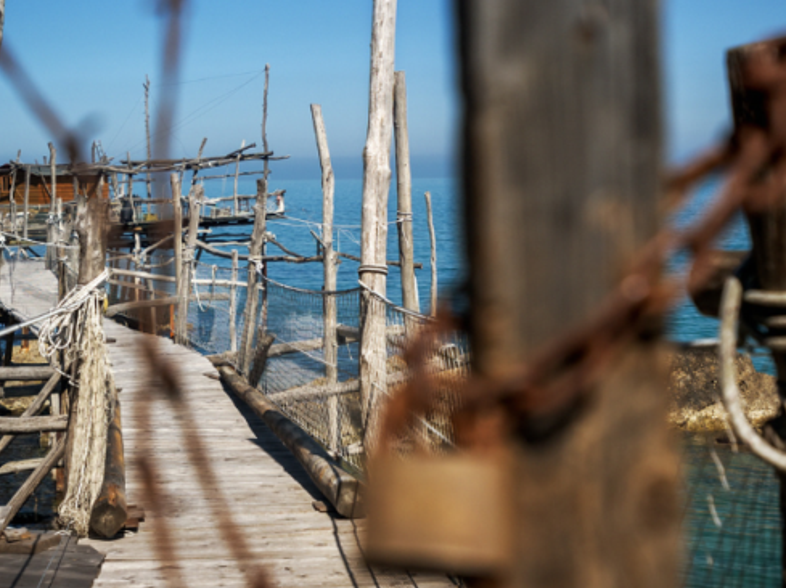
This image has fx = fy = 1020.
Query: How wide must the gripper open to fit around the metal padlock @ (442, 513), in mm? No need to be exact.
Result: I'd say 55 millimetres.
